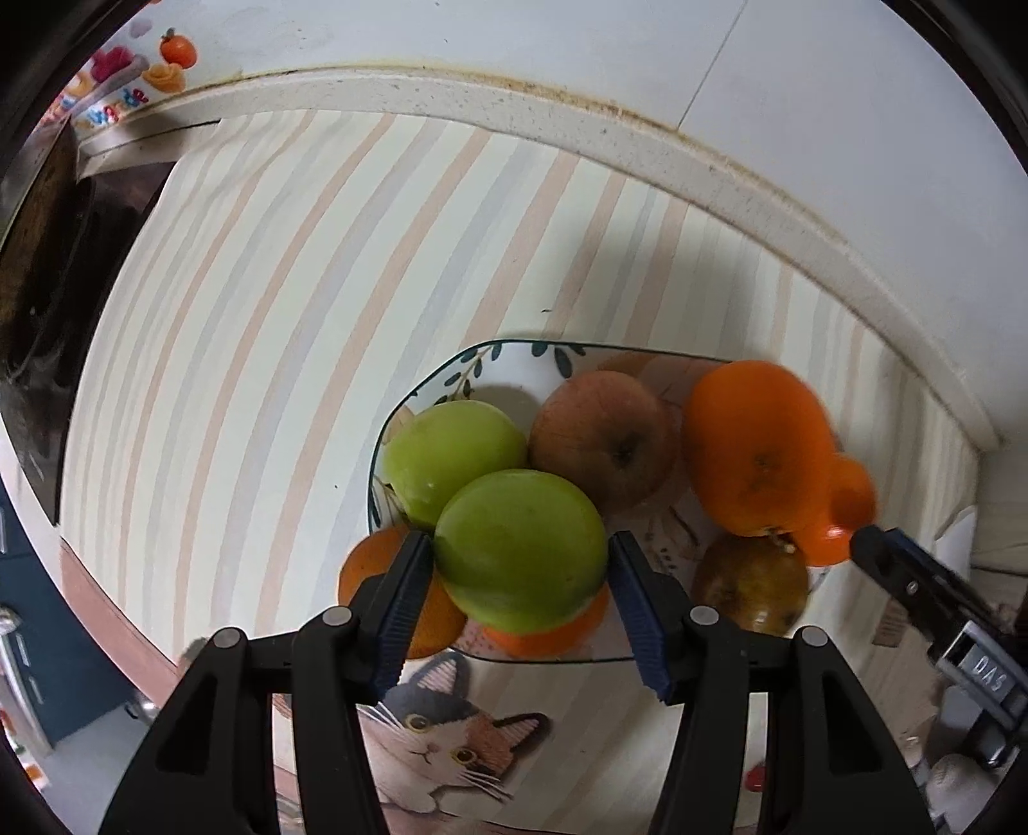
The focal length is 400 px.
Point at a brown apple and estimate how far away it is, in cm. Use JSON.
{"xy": [604, 442], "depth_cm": 14.0}
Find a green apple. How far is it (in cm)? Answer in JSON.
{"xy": [520, 555], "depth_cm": 9.6}
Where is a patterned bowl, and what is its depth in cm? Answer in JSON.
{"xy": [514, 357], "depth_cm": 18.5}
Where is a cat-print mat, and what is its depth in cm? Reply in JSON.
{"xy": [449, 738], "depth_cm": 19.4}
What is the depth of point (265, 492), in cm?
20.0
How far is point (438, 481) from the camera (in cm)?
14.4
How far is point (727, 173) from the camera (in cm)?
18.1
